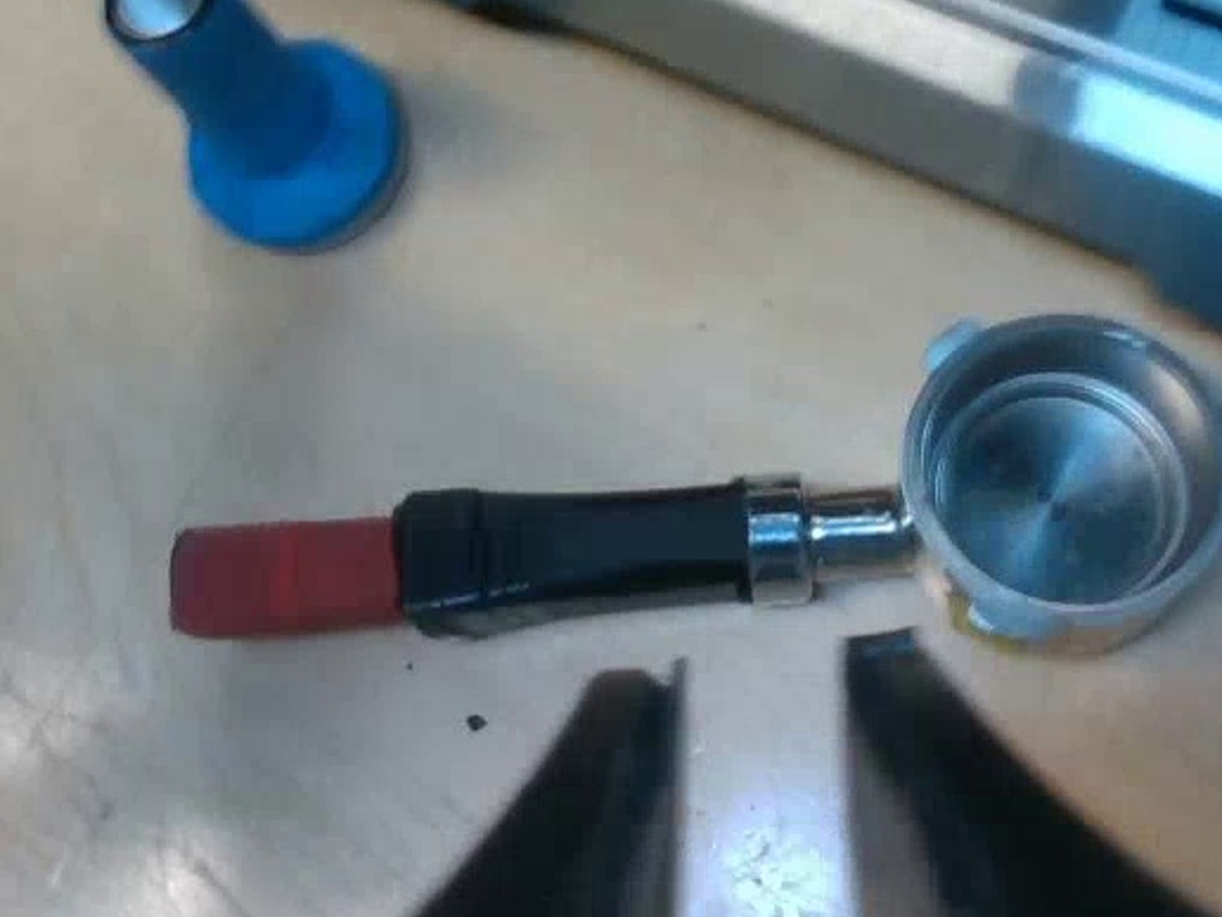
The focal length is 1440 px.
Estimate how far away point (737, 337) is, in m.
0.32
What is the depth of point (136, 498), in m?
0.33
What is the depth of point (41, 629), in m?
0.32
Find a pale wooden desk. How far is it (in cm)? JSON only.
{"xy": [659, 313], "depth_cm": 32.4}
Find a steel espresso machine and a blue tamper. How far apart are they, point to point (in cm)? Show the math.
Steel espresso machine: pixel (1014, 5), depth ≈ 26.9 cm
Blue tamper: pixel (268, 100), depth ≈ 30.6 cm
Gap across the image ≈ 15.0 cm
Depth gap = 30.6 - 26.9 = 3.7 cm
Total distance = √(gap across the image² + depth gap²) = √(15.0² + 3.7²) = 15.4 cm
